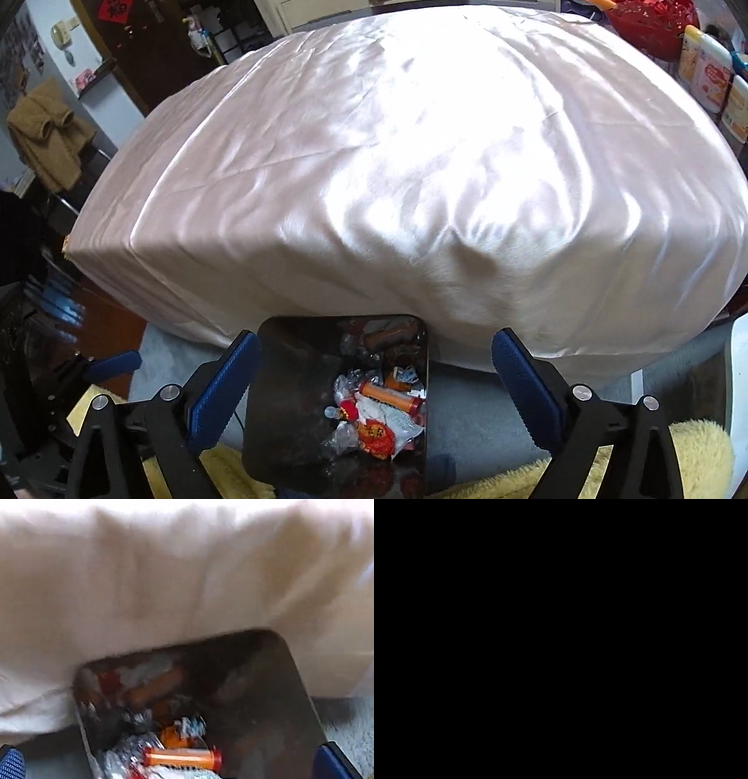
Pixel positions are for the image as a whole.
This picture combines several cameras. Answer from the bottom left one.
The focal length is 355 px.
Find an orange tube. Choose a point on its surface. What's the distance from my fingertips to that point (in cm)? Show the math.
Where the fingertips would meet: at (170, 740), depth ≈ 13.1 cm
Orange tube: at (182, 758), depth ≈ 44.0 cm
Forward = object depth - fingertip depth = 44.0 - 13.1 = 30.9 cm
Right of the fingertips ≈ 1.4 cm
Down from the fingertips ≈ 10.7 cm
Total distance = sqrt(forward^2 + right^2 + down^2) = sqrt(30.9^2 + 1.4^2 + 10.7^2) = 32.7 cm
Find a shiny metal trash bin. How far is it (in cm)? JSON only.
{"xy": [280, 738], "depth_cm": 34.0}
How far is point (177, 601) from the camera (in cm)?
21.8
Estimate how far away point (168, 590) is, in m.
0.20
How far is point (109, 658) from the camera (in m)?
0.27
